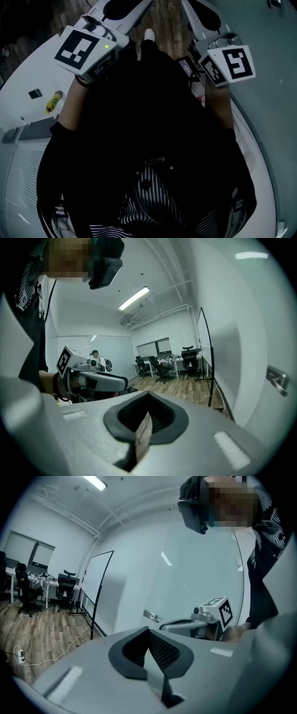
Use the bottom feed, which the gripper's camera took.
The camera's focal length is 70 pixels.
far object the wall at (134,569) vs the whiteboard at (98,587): The wall
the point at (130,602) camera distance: 45.6 inches
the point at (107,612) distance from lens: 51.7 inches
